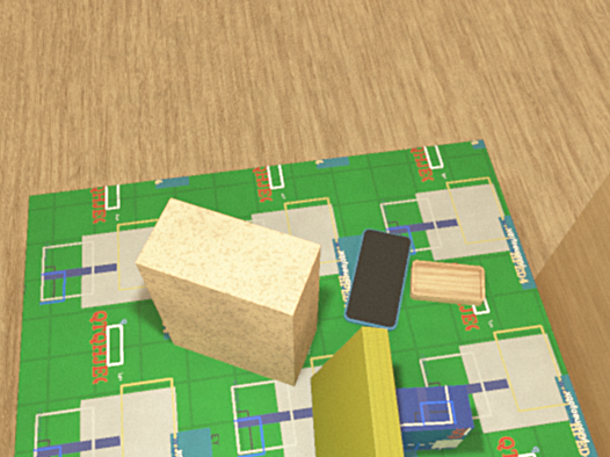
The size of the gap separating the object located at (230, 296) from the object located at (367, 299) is 3.9 cm.
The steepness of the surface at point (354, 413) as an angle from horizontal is 71 deg.
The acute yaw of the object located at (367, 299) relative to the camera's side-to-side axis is 77 deg.
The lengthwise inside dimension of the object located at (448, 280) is 8.7 cm.
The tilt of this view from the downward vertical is 32 deg.
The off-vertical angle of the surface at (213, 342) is 0 deg.
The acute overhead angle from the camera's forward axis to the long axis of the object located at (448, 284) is 84 deg.
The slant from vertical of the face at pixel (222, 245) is 90 deg.
